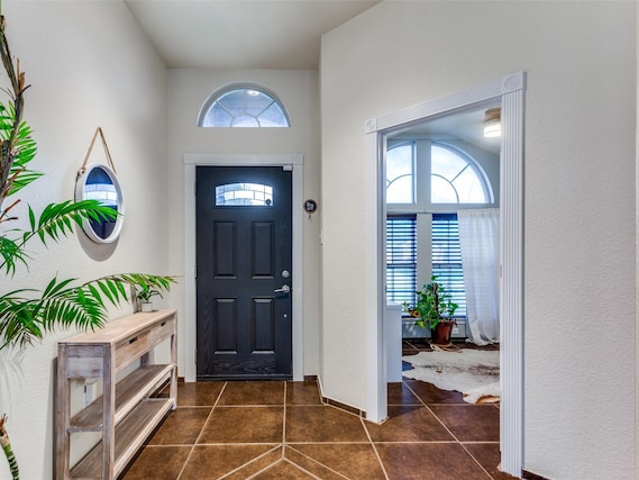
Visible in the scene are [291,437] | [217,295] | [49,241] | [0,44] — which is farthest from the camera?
[217,295]

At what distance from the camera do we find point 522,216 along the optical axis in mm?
1784

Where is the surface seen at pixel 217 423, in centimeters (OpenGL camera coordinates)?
(-72, -129, -228)

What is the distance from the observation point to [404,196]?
179 inches

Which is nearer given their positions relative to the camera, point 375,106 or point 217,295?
point 375,106

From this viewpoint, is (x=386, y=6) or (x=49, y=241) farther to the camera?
(x=386, y=6)

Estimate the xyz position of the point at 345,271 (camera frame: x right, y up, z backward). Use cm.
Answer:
(19, -24, -247)

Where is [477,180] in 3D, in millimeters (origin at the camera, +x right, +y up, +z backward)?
(2168, 819, -4621)

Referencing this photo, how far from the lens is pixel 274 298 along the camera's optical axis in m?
3.05

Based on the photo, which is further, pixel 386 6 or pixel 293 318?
pixel 293 318

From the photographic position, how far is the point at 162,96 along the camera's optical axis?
9.50ft

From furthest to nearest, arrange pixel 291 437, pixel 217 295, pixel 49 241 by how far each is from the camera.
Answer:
pixel 217 295 → pixel 291 437 → pixel 49 241

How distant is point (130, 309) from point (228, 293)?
89 cm

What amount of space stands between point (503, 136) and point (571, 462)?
1682mm

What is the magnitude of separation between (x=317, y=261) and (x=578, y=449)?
208 cm

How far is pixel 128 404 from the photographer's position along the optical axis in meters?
1.75

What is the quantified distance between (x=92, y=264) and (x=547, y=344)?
2.51 meters

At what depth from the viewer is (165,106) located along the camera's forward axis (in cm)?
297

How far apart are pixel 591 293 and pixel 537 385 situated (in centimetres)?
54

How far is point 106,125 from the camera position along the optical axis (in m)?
2.03

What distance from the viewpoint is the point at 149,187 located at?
2637 mm

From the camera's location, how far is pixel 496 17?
1.85 meters

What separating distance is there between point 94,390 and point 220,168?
199 cm
